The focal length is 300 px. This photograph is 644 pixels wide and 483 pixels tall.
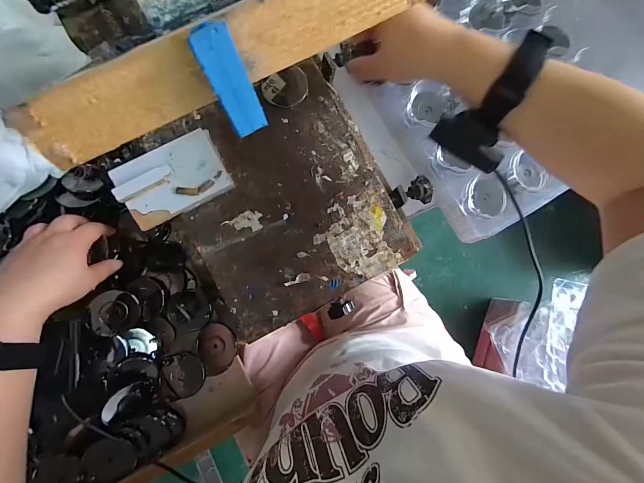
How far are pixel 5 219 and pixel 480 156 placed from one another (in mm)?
546

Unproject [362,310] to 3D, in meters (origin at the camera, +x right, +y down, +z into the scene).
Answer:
(0.063, 0.107, 0.465)

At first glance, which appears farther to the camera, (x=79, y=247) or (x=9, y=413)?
(x=79, y=247)

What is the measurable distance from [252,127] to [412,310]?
41.5 cm

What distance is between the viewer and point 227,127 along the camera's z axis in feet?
1.224

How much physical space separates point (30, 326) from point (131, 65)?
0.280m

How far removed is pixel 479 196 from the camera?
419mm

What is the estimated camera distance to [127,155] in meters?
0.376

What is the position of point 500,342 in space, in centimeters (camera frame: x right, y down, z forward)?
(53.9, 30.6, 91.0)

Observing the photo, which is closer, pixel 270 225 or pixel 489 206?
pixel 270 225

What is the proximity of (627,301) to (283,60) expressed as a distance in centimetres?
24.9

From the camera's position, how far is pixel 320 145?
1.244 feet

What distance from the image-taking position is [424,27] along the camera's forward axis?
26.9 centimetres

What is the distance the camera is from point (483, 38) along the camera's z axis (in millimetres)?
249

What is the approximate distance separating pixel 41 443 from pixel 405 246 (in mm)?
485

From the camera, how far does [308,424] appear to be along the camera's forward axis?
27.3 cm

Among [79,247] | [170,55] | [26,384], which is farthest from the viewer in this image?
[79,247]

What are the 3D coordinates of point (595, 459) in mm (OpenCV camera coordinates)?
(130, 104, 144)

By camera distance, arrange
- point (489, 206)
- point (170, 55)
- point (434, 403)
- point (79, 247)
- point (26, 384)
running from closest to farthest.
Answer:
point (170, 55) < point (434, 403) < point (26, 384) < point (79, 247) < point (489, 206)

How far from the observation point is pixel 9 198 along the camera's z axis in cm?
35.9

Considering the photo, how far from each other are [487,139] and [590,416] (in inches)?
8.74

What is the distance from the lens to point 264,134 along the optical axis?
0.373m

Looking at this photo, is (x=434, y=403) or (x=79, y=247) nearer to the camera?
(x=434, y=403)
